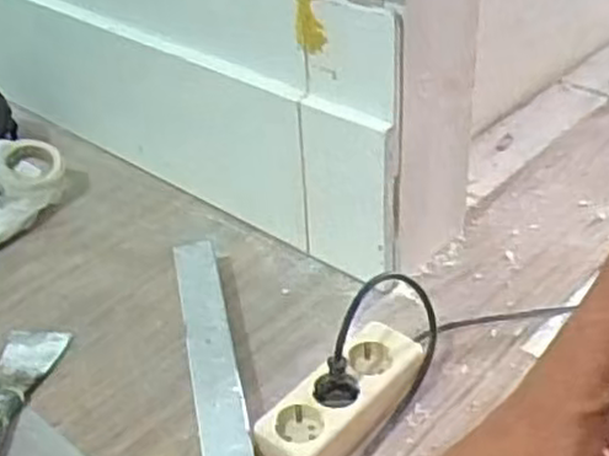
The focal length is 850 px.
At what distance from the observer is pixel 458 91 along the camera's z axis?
0.757m

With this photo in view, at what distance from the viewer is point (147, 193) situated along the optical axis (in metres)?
0.939

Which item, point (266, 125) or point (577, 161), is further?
point (577, 161)

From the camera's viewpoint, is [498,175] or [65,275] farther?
[498,175]

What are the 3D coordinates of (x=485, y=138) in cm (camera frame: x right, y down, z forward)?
(21.6, -10.7, 102.4)

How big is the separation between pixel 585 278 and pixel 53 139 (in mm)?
636

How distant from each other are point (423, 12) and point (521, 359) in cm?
30.0

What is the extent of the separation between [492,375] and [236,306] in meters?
0.240

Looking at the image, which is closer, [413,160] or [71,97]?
[413,160]

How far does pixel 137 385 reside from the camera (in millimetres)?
721

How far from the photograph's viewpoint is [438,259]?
83.8cm

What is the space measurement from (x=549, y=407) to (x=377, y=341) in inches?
13.04

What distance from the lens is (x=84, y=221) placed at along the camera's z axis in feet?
2.951

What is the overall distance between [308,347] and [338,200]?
0.140 m

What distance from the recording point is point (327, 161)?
30.39 inches

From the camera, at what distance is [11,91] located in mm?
1117

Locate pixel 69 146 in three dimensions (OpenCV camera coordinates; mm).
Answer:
(-285, -99, 1017)

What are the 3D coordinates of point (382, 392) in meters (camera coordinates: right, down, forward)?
(0.060, 0.127, 0.656)

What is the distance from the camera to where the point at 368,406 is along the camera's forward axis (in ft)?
2.124

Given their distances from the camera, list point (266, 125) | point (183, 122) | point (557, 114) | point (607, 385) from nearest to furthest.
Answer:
point (607, 385), point (266, 125), point (183, 122), point (557, 114)

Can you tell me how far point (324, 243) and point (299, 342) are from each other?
117 mm

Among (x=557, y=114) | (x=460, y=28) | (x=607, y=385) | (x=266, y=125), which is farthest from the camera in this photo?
(x=557, y=114)

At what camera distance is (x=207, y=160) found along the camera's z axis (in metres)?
0.878
